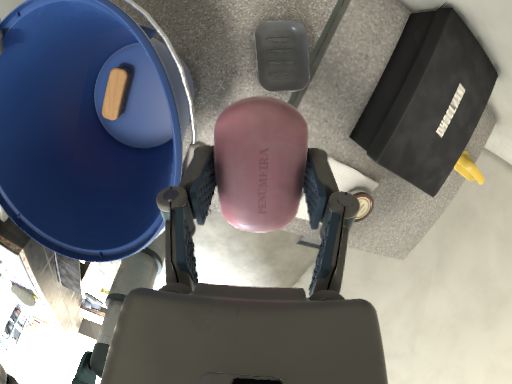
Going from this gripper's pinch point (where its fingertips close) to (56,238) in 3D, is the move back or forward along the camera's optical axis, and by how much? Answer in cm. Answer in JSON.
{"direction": "forward", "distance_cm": 7.7}

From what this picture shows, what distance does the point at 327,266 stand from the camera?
7.6 centimetres

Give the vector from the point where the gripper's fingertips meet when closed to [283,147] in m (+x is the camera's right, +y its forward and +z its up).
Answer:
(0.012, -0.019, 0.012)

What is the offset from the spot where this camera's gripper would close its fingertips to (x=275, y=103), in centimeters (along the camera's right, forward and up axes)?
(0.8, -2.5, 3.4)

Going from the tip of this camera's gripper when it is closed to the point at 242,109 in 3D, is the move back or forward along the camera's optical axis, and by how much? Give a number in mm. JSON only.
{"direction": "back", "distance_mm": 27}

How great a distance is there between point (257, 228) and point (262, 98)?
0.080m

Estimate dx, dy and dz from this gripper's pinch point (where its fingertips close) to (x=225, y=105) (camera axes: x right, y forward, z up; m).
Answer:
(-0.056, 0.256, 0.143)

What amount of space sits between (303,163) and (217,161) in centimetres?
4.8

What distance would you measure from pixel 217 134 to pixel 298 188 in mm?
56

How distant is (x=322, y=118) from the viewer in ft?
1.365

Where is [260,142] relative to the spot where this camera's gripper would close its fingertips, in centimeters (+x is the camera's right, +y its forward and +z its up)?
(0.0, -2.1, 1.4)

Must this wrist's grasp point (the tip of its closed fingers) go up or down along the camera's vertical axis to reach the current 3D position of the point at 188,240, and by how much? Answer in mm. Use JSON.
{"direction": "down", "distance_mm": 31}

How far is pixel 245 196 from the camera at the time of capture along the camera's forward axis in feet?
0.439

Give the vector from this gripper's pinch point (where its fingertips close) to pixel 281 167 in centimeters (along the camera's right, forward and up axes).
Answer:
(1.1, -1.3, 0.3)

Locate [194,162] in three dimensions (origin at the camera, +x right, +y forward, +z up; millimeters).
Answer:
(-34, 124, 16)

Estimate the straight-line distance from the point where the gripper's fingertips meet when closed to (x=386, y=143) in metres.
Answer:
0.283

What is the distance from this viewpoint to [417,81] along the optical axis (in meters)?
0.273

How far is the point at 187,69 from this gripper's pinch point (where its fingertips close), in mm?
295

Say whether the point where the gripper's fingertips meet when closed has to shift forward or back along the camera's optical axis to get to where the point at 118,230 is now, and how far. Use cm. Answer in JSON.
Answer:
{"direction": "forward", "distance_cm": 10.9}

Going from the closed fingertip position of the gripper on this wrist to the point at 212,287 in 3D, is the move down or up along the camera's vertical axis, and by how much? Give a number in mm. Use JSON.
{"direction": "down", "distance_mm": 38}
